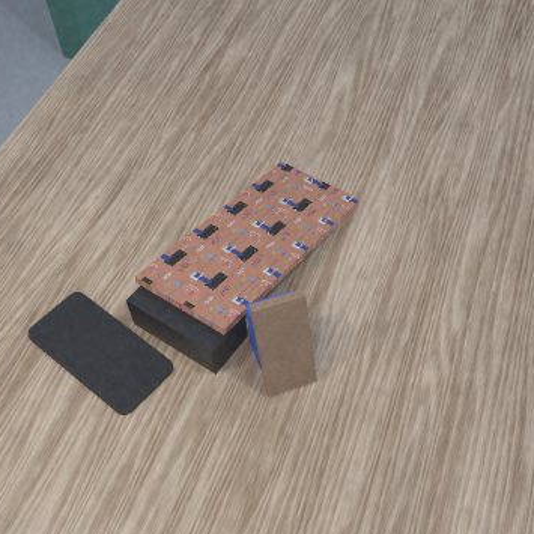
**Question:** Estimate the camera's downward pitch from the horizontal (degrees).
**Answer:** 53

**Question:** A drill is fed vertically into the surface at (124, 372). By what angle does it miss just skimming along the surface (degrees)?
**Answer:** 90

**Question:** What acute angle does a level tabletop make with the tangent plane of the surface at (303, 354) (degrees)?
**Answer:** 71

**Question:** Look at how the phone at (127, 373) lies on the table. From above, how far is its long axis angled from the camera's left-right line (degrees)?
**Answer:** 40

